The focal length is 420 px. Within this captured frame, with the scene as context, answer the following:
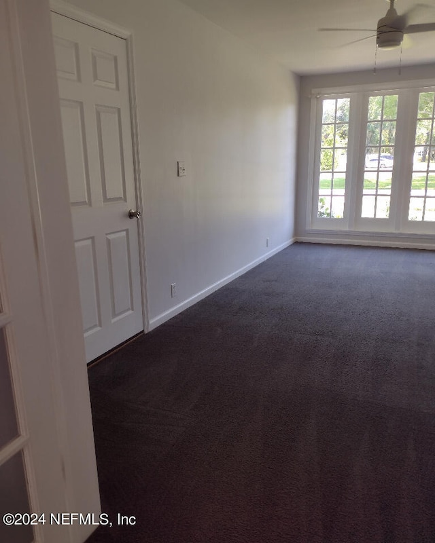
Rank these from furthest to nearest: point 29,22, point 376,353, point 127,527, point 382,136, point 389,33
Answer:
1. point 382,136
2. point 389,33
3. point 376,353
4. point 127,527
5. point 29,22

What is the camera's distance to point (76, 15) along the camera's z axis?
92.0 inches

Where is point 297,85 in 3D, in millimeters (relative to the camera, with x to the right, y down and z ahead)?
(1170, -2734, 6223)

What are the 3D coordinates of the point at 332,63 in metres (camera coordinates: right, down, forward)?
(1.49, -2.69, 5.48)

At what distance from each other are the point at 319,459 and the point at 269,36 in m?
3.99

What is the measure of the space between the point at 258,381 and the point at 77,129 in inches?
71.0

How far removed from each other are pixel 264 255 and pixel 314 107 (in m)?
2.53

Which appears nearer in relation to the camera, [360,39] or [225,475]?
[225,475]

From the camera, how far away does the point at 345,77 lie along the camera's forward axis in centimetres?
608

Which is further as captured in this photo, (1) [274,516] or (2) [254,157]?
(2) [254,157]

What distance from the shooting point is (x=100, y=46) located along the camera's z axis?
2.54 meters

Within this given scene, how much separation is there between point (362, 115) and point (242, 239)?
2.91 meters

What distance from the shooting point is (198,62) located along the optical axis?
3.57 metres

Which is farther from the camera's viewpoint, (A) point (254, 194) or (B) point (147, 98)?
(A) point (254, 194)

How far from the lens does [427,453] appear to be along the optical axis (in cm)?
185

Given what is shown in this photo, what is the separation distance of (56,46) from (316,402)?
2.35 meters

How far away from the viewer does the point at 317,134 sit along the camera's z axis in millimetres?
6465

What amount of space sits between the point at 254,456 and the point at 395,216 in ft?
17.5

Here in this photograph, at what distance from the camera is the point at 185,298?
12.3 ft

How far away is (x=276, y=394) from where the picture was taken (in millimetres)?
2346

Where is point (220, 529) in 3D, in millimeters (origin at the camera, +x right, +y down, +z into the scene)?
(11, 900, 1481)

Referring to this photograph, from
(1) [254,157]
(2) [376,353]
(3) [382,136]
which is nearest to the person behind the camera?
(2) [376,353]

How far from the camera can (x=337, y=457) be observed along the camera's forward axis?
1836mm
